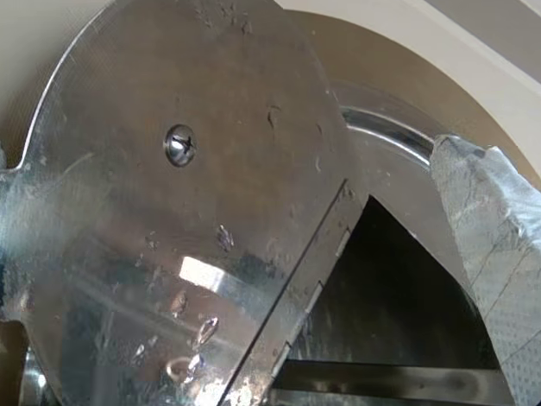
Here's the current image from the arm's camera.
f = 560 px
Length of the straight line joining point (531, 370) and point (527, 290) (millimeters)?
13
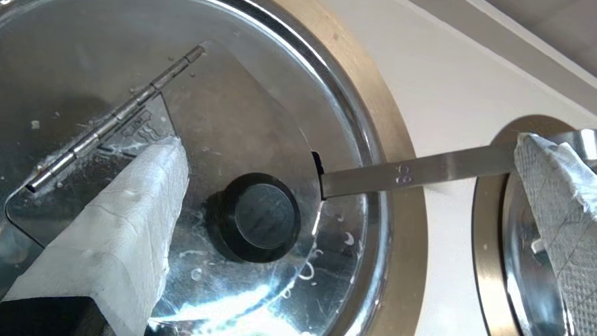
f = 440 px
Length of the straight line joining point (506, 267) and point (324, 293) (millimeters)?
166
